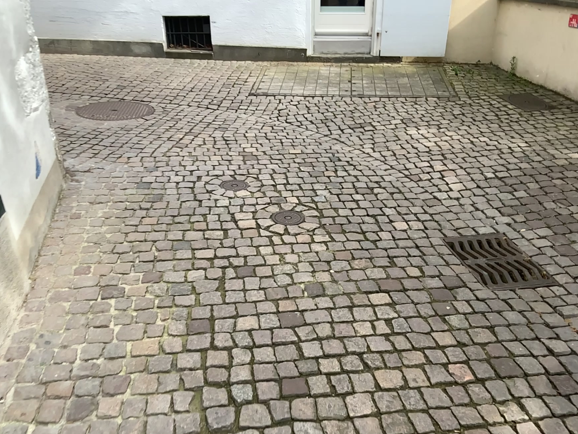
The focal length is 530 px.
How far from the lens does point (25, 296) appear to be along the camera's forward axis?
235 centimetres

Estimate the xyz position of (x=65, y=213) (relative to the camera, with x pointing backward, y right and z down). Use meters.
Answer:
(-3.14, -1.32, -0.02)

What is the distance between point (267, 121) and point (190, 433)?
3.59m

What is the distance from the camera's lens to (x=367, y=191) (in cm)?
358

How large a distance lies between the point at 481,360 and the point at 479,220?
4.32 ft

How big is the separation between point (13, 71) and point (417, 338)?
7.52ft

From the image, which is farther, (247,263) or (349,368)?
(247,263)

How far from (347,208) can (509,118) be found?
2482 mm

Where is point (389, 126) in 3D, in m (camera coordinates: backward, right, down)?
(-4.82, 0.91, -0.82)

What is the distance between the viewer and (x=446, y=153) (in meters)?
4.20

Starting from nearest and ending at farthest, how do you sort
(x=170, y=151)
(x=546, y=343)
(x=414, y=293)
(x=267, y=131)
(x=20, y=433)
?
1. (x=20, y=433)
2. (x=546, y=343)
3. (x=414, y=293)
4. (x=170, y=151)
5. (x=267, y=131)

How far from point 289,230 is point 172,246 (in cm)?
66

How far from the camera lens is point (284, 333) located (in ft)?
7.27

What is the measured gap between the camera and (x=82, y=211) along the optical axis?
10.4 ft

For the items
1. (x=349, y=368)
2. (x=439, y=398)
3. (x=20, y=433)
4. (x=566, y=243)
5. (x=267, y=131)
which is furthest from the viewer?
(x=267, y=131)

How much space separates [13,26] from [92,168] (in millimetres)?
1236

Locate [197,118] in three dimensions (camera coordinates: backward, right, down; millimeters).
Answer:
(-4986, -854, -916)

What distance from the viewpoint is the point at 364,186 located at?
3.65 metres

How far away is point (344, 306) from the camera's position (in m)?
2.40

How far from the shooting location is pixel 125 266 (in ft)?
8.73

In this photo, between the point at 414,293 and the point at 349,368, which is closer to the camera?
the point at 349,368

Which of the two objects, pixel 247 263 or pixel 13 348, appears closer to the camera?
pixel 13 348

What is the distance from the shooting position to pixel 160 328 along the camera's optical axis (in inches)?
87.3
